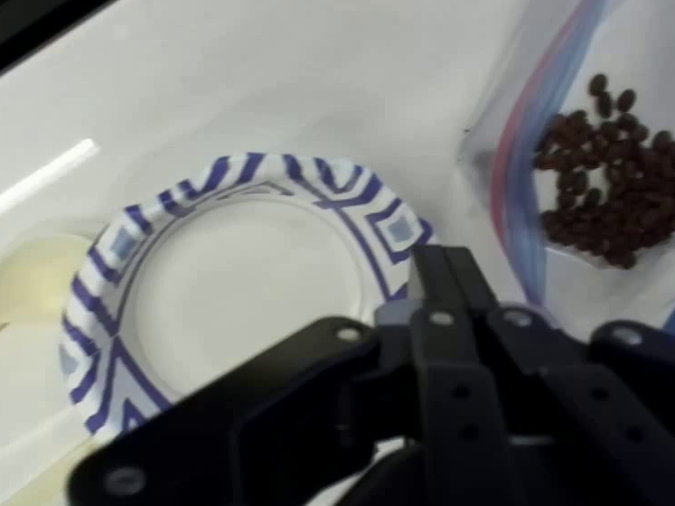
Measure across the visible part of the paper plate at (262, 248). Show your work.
Actual size ≈ 12.9 cm
Edge pixels: (60, 346), (394, 194)
Size in the image = √((394 − 60)² + (346 − 194)²) = 367 px
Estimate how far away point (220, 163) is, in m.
0.223
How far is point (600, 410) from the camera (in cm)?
9.3
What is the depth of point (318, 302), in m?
0.291
